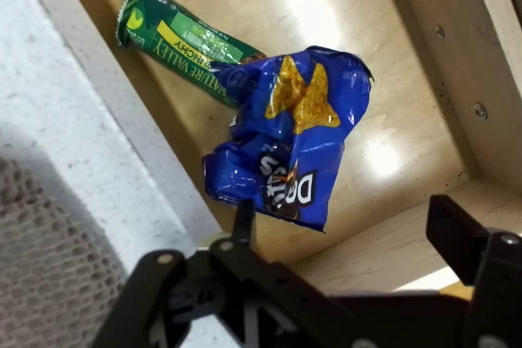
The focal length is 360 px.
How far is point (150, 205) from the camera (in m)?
0.156
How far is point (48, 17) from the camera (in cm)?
13.7
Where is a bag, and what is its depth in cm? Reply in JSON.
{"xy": [301, 133], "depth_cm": 20.2}
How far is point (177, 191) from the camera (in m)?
0.164
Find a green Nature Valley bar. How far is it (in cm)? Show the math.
Position in the image: (178, 44)
Opposite edges: (171, 70), (200, 19)
Size in pixels = √((200 - 171)² + (70 - 19)²) = 59 px
True size ≈ 4.3 cm
Depth = focal length × true size / size in pixels = 360 × 4.3 / 59 = 26.2 cm
